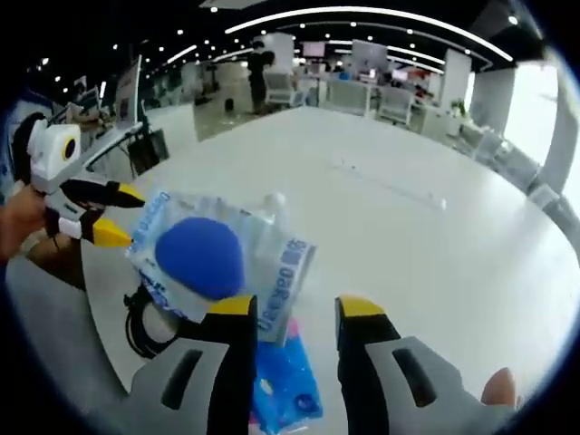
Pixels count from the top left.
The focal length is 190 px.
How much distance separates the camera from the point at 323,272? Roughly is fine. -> I'd say 0.23 metres.
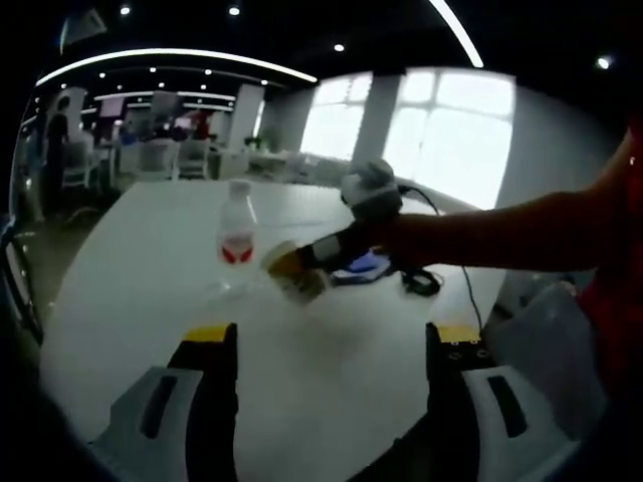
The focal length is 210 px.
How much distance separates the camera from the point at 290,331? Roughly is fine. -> I'd say 0.27 metres.
